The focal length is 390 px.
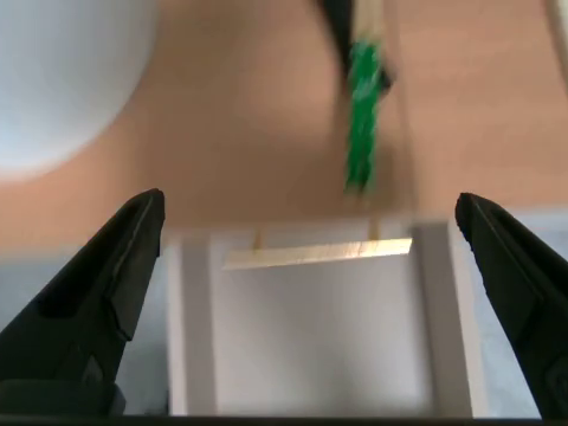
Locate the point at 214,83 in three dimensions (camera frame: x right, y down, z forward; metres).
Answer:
(-0.036, -0.068, 0.203)

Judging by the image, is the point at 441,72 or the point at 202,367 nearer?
the point at 441,72

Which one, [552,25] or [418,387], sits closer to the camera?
[552,25]

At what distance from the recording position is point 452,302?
0.472m

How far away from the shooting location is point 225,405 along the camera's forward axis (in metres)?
0.586

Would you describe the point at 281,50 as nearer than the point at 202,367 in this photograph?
Yes

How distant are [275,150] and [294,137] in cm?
1.2

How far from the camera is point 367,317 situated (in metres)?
0.591

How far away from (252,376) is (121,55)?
0.523 metres

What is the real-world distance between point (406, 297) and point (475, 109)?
444mm

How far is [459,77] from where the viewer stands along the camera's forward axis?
7.71 inches

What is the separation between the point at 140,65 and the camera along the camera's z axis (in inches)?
7.91

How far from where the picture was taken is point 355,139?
192 mm

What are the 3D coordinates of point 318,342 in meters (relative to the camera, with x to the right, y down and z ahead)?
(0.053, 0.198, 0.593)

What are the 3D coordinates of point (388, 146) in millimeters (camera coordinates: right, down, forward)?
(52, -33, 192)

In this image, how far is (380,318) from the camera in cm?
58.9

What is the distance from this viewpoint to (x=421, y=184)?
0.617 feet

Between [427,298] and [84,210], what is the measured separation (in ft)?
1.654

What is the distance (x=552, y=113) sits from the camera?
186mm

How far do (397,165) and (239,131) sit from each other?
8.0 cm

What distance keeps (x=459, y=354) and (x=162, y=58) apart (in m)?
0.458
